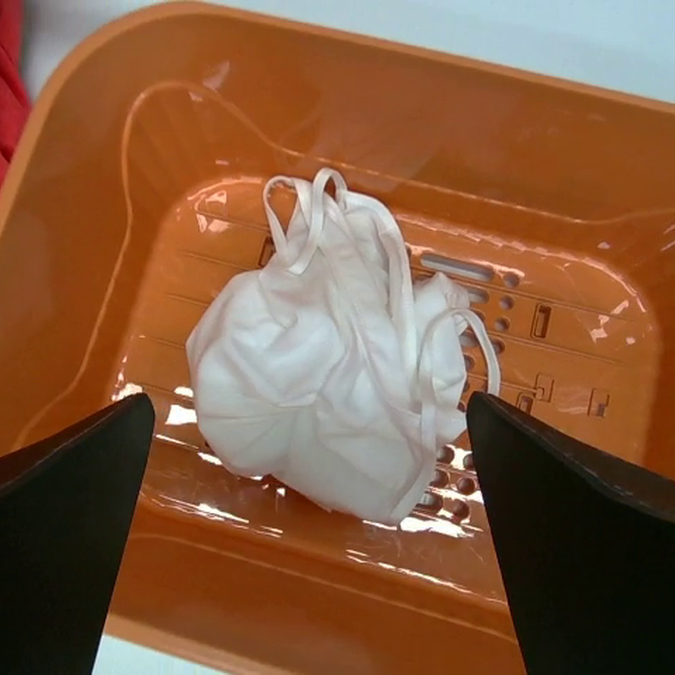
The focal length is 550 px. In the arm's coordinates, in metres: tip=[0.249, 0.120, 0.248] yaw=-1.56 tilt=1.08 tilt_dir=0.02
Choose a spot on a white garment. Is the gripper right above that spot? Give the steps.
White garment: pixel (328, 369)
Spot straight below the gripper: (319, 434)
Offset right in the image ~ 0.006 m
Offset up in the image ~ 0.039 m
Image right, in the arm's axes = (cos(yaw), sin(yaw)) = (cos(-1.56), sin(-1.56)) = (0.011, -1.000)
Image up, in the arm's axes = (-sin(yaw), cos(yaw)) = (1.000, 0.011)
Move = offset right * image right + offset up * image up = 0.006 * (0.011, -1.000) + 0.039 * (1.000, 0.011) = (0.039, -0.006) m
Target = tip + move = (0.249, 0.120) + (0.039, -0.006) = (0.288, 0.114) m
Length of the move = sqrt(0.039**2 + (-0.006)**2) = 0.039 m
Lined up (within 0.02 m)? 0.039 >= 0.02, so no
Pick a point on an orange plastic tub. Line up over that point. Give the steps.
Orange plastic tub: pixel (594, 214)
Spot straight below the gripper: (319, 434)
Offset right in the image ~ 0.169 m
Offset up in the image ~ 0.131 m
Image right, in the arm's axes = (cos(yaw), sin(yaw)) = (cos(-1.56), sin(-1.56)) = (0.011, -1.000)
Image up, in the arm's axes = (-sin(yaw), cos(yaw)) = (1.000, 0.011)
Move = offset right * image right + offset up * image up = 0.169 * (0.011, -1.000) + 0.131 * (1.000, 0.011) = (0.133, -0.168) m
Target = tip + move = (0.249, 0.120) + (0.133, -0.168) = (0.382, -0.048) m
Length of the move = sqrt(0.133**2 + (-0.168)**2) = 0.214 m
Lined up before moving (within 0.02 m)? 0.214 >= 0.02, so no
